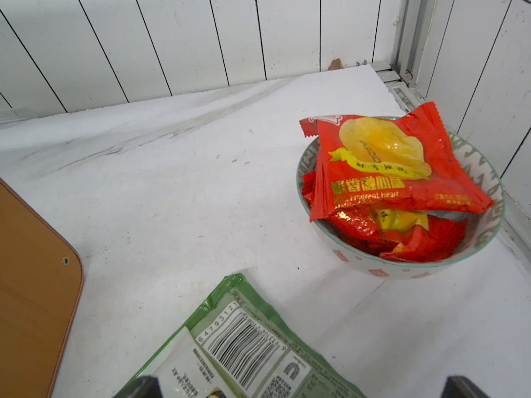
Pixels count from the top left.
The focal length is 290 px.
Input: Is the green snack packet located at (x=269, y=380) to your left, gripper-wise?
(A) Yes
(B) No
Output: A
Input: i need the depth for the green snack packet located at (x=269, y=380)
(A) 22.1cm
(B) 32.1cm
(C) 15.2cm
Output: C
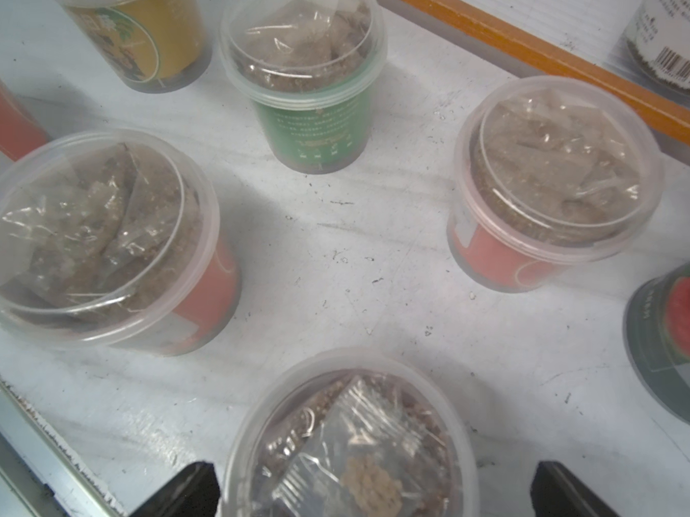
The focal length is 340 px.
Input: i need the depth for the cup located at (x=349, y=444)
(A) 9.9cm
(B) 5.1cm
(C) 2.7cm
Output: A
